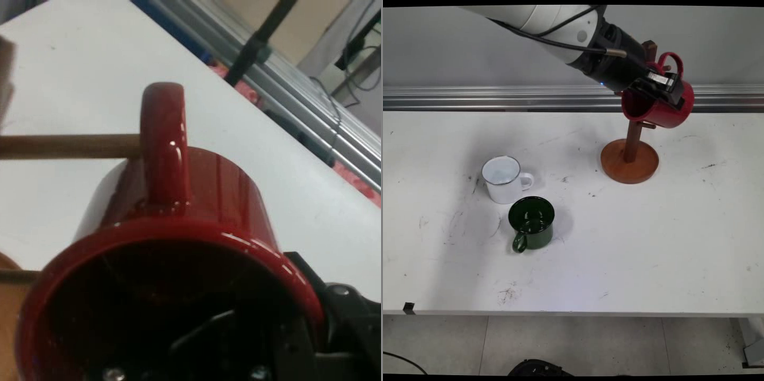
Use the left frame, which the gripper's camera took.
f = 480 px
Prompt: is the handle seen at (164, 135) further away than 17 centimeters from cam
Response: no

Prompt: Depth reading at the surface at (92, 57)?
Response: about 62.7 centimeters

Prompt: Pick the nearer of the surface at (343, 120) and the wooden peg seen at (69, 145).
Response: the wooden peg seen at (69, 145)

Prompt: Which of these is closer to the viewer: the surface at (22, 322) or the surface at (245, 83)?
Response: the surface at (22, 322)

Prompt: Estimate the camera's range to the surface at (200, 136).
Response: about 65.5 centimeters

Prompt: So how far away from us is the surface at (301, 237) in this picture?
Response: about 64.6 centimeters

Prompt: How far off is the surface at (28, 107) from whoever took this picture?
Response: about 53.2 centimeters

Prompt: What is the Euclidean distance between the wooden peg seen at (69, 145) and the handle seen at (164, 135)?
Response: about 6.3 centimeters

